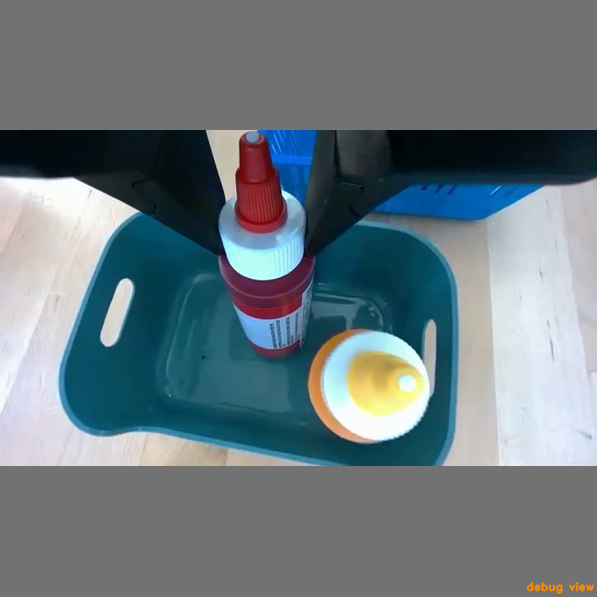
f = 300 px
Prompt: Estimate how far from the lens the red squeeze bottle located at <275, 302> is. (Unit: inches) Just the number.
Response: 4.2

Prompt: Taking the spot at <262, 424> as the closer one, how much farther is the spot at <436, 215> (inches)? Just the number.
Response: 1.3

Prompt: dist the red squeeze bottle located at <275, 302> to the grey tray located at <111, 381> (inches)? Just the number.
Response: 3.7

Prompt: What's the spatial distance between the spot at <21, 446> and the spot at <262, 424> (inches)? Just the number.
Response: 5.6

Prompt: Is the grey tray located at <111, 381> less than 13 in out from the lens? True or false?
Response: True

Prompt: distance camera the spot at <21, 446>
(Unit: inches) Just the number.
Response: 6.8

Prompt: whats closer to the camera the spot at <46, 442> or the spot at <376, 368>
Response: spot at <376, 368>

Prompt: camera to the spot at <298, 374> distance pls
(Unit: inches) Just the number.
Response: 6.7

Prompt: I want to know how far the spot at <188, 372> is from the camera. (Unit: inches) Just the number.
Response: 6.9

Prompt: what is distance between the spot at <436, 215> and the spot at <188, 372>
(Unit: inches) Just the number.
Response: 7.1

